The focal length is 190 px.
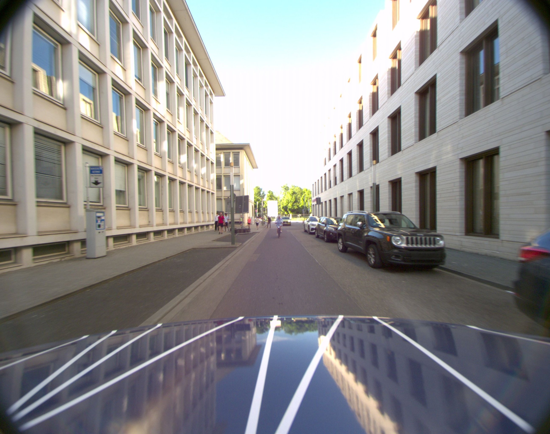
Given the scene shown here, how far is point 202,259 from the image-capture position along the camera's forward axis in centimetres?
763

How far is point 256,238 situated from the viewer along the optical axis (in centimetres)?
1531

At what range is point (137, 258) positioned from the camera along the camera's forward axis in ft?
23.9

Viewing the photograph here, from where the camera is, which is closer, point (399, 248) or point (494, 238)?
point (399, 248)

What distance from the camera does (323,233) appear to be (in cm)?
1173

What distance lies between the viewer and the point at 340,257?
7.73 m

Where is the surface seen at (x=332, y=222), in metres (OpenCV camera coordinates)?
(3.53, 0.19, 12.12)

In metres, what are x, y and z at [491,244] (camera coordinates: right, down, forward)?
(7.14, 0.84, 6.40)

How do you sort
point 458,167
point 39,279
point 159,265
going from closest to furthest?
1. point 39,279
2. point 159,265
3. point 458,167

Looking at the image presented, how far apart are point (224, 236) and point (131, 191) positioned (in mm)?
7366

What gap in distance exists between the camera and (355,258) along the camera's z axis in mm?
7395

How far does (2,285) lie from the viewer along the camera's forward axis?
4.38 metres

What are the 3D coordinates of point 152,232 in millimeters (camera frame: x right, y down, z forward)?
(-6563, 714, 10290)

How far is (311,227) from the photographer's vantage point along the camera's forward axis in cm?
1607

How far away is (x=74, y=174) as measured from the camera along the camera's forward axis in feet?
20.9

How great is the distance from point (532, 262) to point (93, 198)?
36.9ft

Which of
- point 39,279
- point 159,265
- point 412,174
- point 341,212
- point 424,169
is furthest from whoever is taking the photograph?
point 341,212

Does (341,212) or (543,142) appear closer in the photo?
(543,142)

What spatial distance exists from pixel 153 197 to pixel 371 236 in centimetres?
1070

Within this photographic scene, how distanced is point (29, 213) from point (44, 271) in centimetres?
167

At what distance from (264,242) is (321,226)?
3844mm

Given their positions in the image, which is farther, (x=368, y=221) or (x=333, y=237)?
(x=333, y=237)

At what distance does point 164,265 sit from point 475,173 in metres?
11.9
